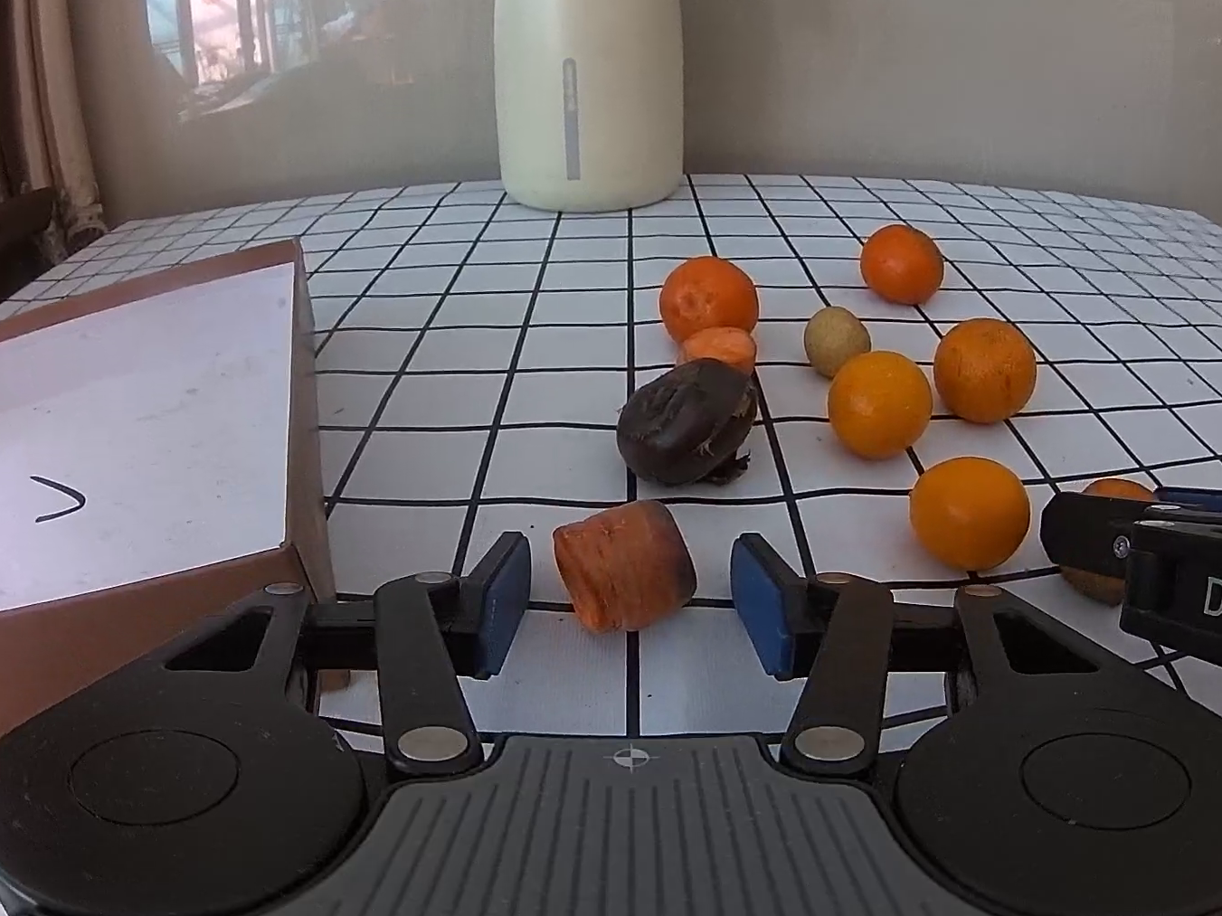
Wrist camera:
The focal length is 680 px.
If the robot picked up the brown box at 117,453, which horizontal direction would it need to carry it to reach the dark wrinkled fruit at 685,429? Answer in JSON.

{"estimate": "right"}

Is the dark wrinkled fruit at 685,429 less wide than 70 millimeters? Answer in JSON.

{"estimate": true}

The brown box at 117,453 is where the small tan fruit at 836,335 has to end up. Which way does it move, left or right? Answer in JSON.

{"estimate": "left"}

